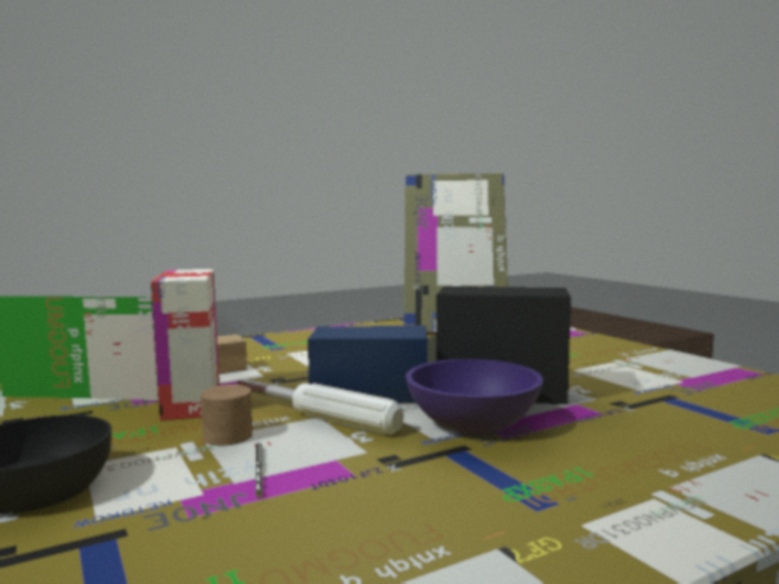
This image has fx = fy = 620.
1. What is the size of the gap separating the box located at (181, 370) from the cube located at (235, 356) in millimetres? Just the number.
39
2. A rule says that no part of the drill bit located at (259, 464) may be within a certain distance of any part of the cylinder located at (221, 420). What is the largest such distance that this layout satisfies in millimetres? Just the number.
13
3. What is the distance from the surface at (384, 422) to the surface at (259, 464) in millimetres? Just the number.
75
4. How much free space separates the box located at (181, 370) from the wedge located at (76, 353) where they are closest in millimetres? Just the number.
4
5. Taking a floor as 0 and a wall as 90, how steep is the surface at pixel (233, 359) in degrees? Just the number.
90
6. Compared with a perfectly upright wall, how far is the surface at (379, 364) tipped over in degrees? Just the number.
0
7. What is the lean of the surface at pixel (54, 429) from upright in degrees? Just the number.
9
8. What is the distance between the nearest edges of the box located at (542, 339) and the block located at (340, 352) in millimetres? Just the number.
6
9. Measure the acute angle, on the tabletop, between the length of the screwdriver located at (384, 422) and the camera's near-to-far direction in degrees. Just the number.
55
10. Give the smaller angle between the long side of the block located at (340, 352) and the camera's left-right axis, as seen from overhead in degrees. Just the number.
2
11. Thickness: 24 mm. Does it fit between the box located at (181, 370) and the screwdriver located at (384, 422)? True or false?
false
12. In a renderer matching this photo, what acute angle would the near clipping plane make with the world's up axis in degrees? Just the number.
8
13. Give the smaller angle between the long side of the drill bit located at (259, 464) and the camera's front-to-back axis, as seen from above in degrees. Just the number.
12
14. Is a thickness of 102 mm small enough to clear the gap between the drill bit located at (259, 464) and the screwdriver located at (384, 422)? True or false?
false
